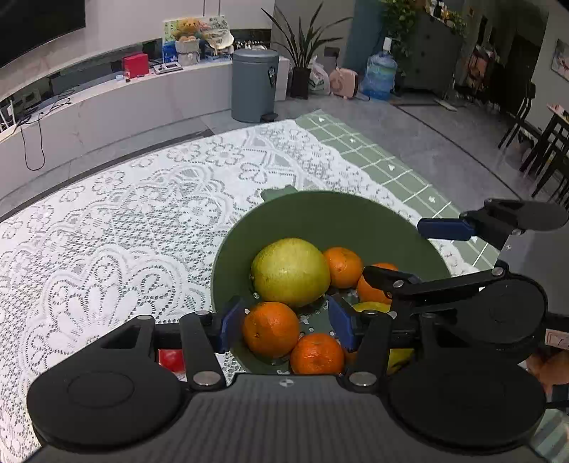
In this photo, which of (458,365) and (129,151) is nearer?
(458,365)

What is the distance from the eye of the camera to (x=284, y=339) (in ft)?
0.636

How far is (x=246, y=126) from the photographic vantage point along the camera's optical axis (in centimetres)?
136.7

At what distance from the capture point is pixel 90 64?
95.5cm

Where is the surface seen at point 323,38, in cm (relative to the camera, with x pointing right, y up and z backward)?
(29.4, 156.0, -163.2)

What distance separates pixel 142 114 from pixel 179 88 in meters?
0.243

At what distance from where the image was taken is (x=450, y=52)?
202.5 cm

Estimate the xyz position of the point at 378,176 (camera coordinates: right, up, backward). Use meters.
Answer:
(0.156, 0.104, -0.424)

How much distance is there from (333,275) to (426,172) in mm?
1312

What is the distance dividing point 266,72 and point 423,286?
1.369 meters

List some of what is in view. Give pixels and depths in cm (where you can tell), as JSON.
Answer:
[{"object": "orange", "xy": [271, 329], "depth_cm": 19.3}, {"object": "green bowl", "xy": [320, 203], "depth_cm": 25.1}, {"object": "small red fruit", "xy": [170, 359], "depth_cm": 18.7}, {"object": "large yellow-green fruit", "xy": [290, 272], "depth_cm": 21.4}, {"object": "grey bin", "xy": [254, 83], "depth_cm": 121.1}, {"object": "white lace tablecloth", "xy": [124, 231]}]

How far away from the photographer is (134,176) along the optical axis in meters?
0.364

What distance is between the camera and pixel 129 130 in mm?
1178

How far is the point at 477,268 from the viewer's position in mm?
314

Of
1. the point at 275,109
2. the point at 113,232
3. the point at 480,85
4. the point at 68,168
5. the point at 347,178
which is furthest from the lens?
the point at 480,85

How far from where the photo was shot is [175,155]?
1.334 ft

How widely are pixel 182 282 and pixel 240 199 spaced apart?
14.1cm

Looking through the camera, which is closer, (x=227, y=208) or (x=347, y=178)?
(x=227, y=208)
